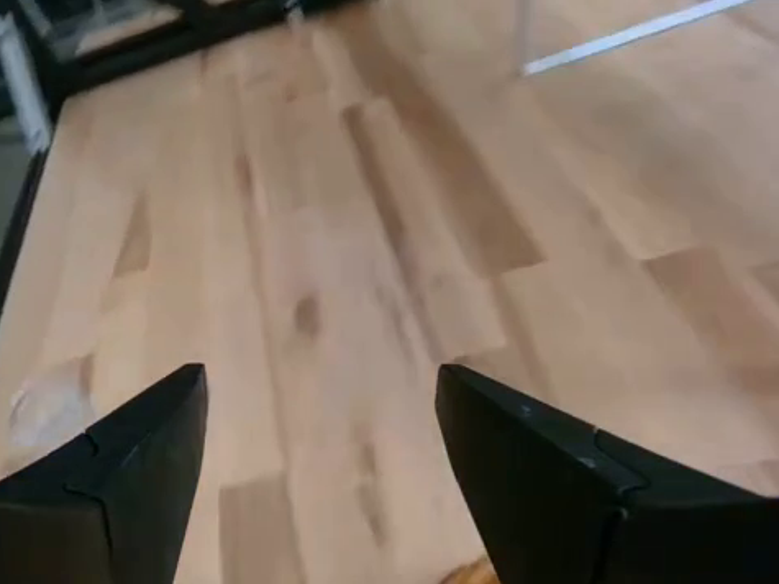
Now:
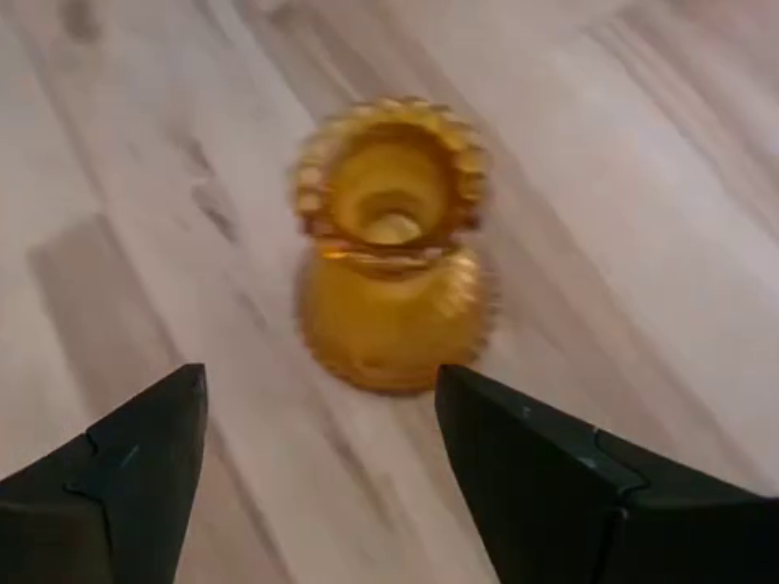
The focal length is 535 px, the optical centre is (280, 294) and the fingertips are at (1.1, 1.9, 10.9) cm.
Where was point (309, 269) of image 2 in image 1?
out of view
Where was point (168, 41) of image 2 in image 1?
[367, 350]
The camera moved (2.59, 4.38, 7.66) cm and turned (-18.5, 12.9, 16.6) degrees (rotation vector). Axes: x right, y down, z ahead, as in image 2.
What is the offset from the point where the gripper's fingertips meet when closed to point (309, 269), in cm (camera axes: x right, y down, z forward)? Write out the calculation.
Match in image 1: out of view, so can't triangulate
Estimated depth ≈ 19.9 cm
Right of the camera = (x - centre x) × depth / focal length = (309 - 280) × 19.9 / 535 = 1.1 cm
Down from the camera = (y - centre y) × depth / focal length = (269 - 294) × 19.9 / 535 = -0.9 cm
From the fingertips = (right, down, depth) - fingertips = (1.1, -0.9, 19.9) - (1.1, 1.9, 10.9) = (0.0, -2.8, 9.0) cm
Would the fingertips close on that exact spot? no
